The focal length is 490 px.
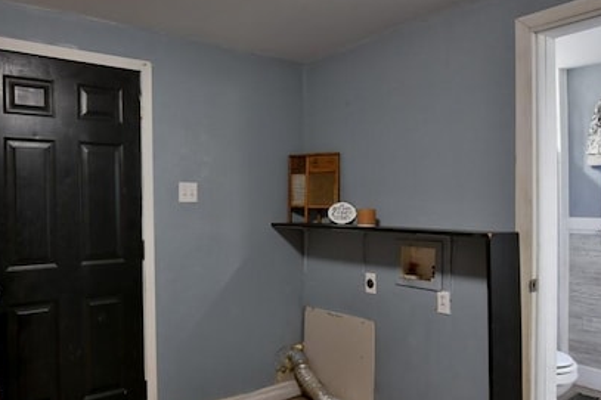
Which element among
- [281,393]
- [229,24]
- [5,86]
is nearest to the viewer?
[5,86]

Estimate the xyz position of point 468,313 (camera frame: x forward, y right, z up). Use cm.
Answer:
(250, 80, -55)

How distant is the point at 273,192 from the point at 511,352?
162 centimetres

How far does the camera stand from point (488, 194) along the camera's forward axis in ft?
8.01

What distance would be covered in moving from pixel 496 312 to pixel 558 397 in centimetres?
145

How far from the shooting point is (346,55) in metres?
3.11

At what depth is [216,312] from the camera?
2929mm

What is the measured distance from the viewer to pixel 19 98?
7.26 ft

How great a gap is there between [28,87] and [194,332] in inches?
63.1

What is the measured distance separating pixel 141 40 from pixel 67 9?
421 millimetres

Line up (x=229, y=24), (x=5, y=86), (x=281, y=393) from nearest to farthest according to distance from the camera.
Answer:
(x=5, y=86) < (x=229, y=24) < (x=281, y=393)

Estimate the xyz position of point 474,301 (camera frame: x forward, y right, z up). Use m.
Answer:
(2.48, 0.82, -0.49)

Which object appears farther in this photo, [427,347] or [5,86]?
[427,347]

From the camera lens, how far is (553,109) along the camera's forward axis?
7.58ft

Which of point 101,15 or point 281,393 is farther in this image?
point 281,393

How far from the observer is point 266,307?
3179 mm

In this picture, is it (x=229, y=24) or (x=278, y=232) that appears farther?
(x=278, y=232)

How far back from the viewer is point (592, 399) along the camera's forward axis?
348 centimetres

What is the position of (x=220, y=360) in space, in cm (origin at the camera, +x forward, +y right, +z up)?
(294, -49, -98)

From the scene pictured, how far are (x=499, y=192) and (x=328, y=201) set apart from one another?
1.05 meters

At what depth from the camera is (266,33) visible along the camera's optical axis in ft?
9.06

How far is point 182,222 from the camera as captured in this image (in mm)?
2781

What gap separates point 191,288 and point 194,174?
666mm
